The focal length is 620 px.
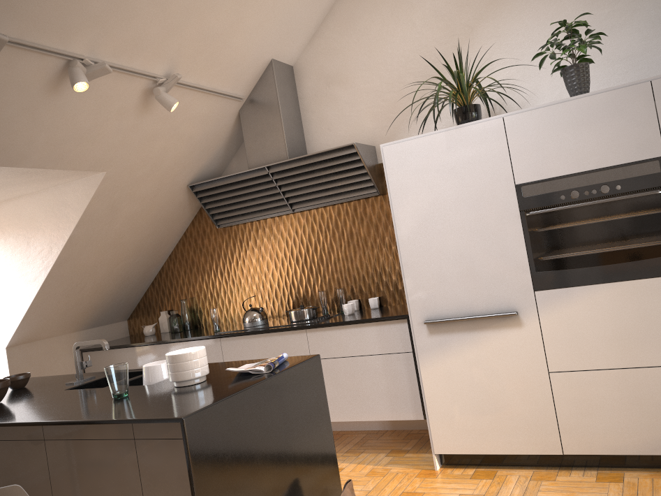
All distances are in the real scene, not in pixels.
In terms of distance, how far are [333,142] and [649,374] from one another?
8.89ft

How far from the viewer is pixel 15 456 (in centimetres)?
313

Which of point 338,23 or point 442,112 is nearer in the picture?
point 442,112

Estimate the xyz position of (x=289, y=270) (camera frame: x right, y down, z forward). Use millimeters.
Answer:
(-337, 185, 5063)

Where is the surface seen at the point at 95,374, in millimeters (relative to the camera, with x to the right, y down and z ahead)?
(-1380, 742, 3649)

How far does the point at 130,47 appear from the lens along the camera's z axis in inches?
141

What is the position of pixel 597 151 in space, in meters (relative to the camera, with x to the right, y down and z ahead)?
(1.40, -0.50, 3.23)

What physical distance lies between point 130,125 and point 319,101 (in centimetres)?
150

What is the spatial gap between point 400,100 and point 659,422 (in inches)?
104

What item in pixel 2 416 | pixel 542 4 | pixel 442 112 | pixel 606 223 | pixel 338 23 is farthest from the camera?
pixel 338 23

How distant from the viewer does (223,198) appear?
5.31 meters

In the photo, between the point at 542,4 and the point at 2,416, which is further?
the point at 542,4

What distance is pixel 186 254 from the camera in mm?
5553

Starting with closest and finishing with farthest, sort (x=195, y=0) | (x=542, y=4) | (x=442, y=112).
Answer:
(x=195, y=0) → (x=542, y=4) → (x=442, y=112)

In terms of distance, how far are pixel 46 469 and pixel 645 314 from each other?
3.08 meters

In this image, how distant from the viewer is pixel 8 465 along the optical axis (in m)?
3.16

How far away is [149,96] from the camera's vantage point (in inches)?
157

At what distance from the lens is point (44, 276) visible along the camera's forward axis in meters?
4.57

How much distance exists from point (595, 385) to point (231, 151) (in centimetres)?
328

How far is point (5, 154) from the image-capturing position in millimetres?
3480

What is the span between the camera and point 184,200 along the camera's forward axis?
517cm

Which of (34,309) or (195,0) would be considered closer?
(195,0)

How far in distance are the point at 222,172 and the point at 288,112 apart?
0.90 m
